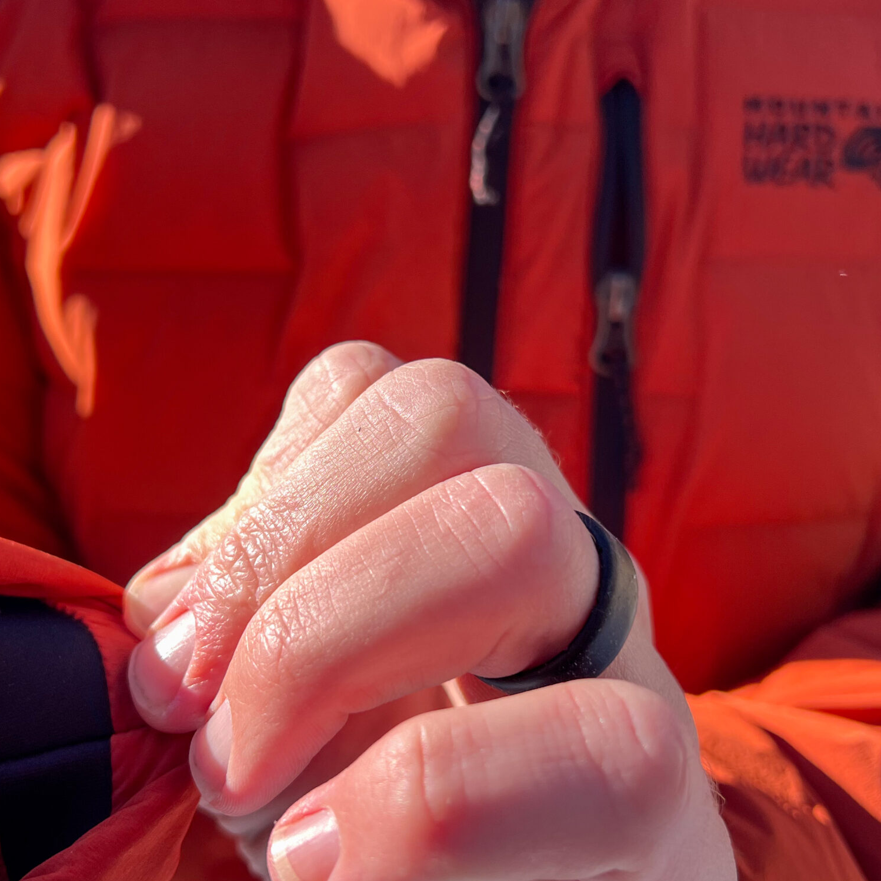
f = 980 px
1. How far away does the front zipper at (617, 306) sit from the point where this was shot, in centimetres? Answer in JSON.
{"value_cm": 29.0}
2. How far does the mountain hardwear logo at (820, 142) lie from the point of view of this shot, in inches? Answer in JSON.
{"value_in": 11.6}
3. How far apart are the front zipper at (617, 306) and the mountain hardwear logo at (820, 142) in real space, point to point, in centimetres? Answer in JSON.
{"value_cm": 8.0}
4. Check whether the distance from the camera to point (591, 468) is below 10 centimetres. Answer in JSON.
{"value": false}
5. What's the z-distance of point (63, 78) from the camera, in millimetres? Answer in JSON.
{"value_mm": 291}
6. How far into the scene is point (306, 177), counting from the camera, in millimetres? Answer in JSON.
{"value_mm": 292}
